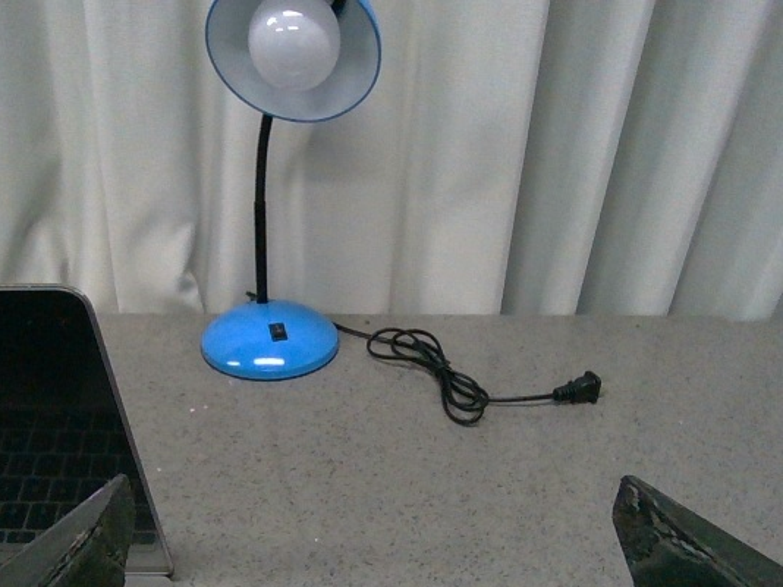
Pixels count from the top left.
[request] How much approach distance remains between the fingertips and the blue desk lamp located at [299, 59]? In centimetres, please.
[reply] 32.6
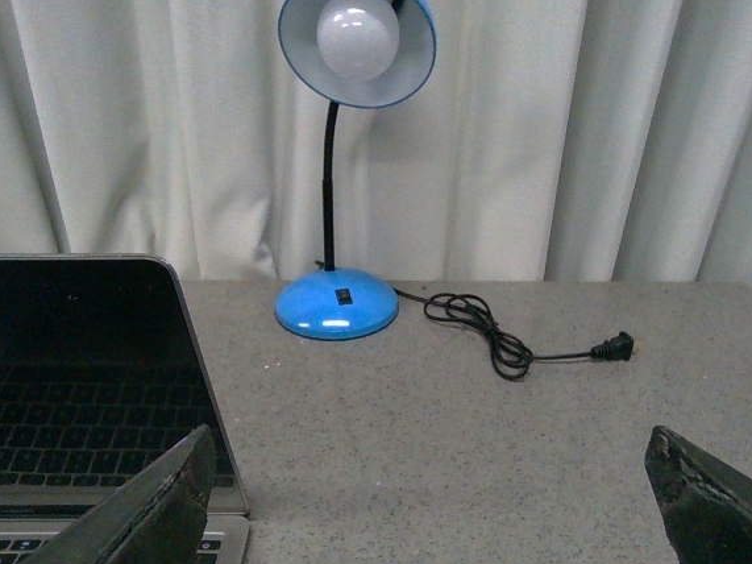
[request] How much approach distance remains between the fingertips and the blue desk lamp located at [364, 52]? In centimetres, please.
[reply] 32.7
